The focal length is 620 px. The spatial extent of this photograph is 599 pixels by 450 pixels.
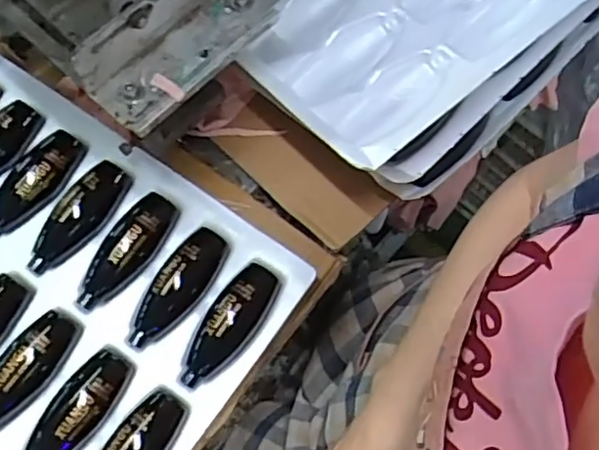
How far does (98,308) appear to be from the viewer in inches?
18.99

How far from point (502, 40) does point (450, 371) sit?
0.28 meters

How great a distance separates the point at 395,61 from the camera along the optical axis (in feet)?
1.56

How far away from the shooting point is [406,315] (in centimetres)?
54.8

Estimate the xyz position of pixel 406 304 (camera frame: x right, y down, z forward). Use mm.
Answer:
(99, 74, 572)

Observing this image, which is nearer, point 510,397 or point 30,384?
point 510,397

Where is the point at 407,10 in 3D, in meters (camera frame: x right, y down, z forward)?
(0.087, -0.172, 0.495)

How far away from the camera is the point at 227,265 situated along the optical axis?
0.50 m

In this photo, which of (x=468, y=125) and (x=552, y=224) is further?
(x=468, y=125)

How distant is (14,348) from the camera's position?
0.47 m

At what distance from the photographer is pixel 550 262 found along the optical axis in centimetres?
29.8

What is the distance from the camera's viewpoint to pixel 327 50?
0.48m

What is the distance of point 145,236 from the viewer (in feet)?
1.59

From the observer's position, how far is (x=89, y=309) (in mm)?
482

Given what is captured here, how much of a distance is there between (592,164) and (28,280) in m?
0.41

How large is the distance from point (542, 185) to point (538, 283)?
0.574ft

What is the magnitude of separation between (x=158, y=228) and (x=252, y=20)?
0.17m

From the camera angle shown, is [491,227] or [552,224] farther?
[491,227]

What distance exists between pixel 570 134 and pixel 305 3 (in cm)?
66.6

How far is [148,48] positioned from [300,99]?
0.12m

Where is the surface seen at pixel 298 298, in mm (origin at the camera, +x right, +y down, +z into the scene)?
(-1, 59, 493)

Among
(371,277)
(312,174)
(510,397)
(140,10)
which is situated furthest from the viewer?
(371,277)

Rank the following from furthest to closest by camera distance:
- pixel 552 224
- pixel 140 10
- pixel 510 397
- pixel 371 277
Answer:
pixel 371 277 → pixel 140 10 → pixel 552 224 → pixel 510 397
